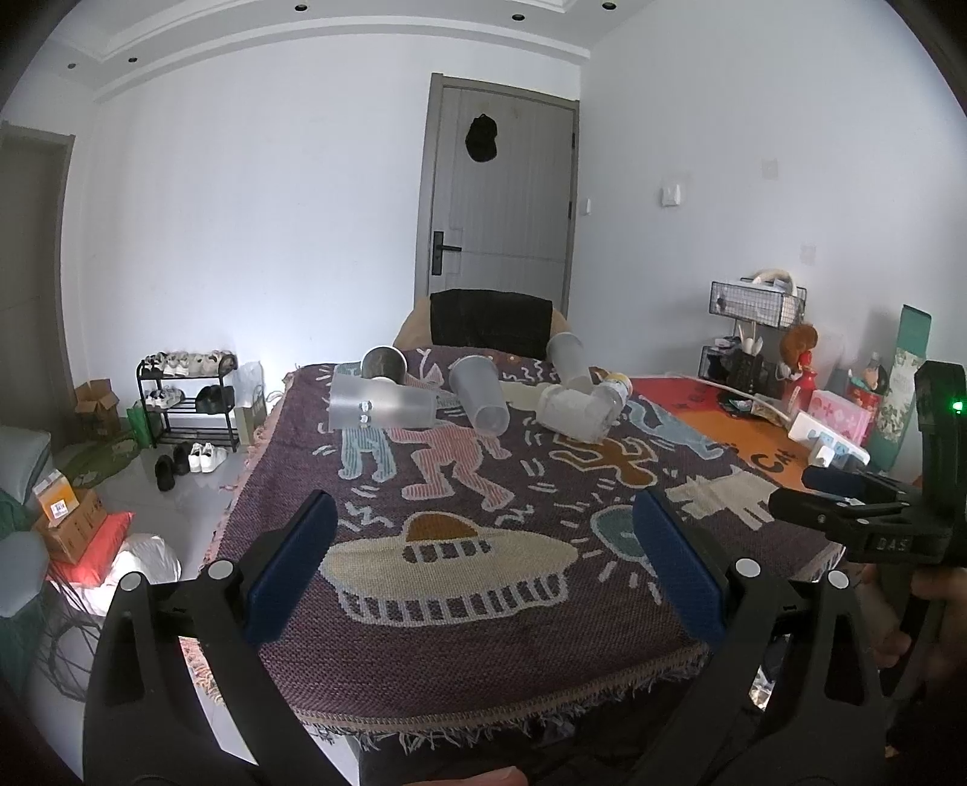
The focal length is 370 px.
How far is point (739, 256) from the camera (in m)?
0.928
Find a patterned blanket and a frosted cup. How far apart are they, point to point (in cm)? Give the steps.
Patterned blanket: pixel (485, 587), depth ≈ 27.4 cm
Frosted cup: pixel (475, 380), depth ≈ 59.0 cm
Gap across the image ≈ 17.6 cm
Depth gap = 59.0 − 27.4 = 31.6 cm
Distance = √(gap across the image² + depth gap²) = √(17.6² + 31.6²) = 36.2 cm
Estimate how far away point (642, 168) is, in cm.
132.5
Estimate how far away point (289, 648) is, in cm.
18.8
